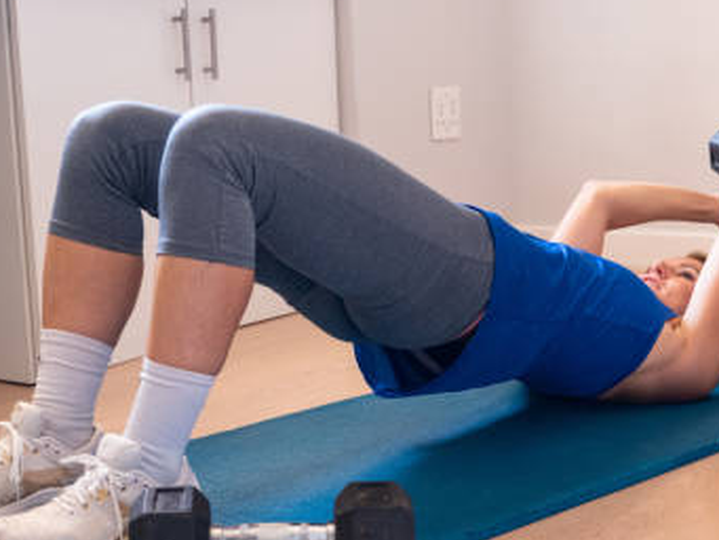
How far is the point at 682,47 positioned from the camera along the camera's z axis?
305cm

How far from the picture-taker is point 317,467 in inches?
66.4

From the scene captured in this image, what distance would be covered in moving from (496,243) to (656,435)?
0.40 meters

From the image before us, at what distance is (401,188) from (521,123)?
6.55 feet

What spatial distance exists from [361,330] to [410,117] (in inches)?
63.6

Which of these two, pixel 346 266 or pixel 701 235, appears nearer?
pixel 346 266

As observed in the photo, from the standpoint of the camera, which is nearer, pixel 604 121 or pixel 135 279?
pixel 135 279

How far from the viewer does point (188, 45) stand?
2520mm

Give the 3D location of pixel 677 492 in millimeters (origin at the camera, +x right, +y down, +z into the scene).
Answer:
(368, 257, 1552)

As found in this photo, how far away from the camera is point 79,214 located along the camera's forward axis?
1.48 meters

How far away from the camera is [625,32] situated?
314 centimetres

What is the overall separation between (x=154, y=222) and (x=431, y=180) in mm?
843

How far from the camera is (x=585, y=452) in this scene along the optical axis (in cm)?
169

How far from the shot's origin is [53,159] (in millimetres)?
2291

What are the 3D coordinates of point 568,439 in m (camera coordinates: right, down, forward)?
(0.27, 0.22, 1.75)

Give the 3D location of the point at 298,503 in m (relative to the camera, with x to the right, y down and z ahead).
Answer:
(-0.07, 0.27, 1.55)

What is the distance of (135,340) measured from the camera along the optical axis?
2491 millimetres

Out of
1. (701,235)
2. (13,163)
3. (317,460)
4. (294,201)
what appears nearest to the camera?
(294,201)

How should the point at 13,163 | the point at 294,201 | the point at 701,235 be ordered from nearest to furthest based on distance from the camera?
the point at 294,201
the point at 13,163
the point at 701,235

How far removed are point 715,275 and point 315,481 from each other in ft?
1.99

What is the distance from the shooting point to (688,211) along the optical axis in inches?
80.6

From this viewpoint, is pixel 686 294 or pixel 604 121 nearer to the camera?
pixel 686 294

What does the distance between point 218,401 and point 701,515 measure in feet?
2.88
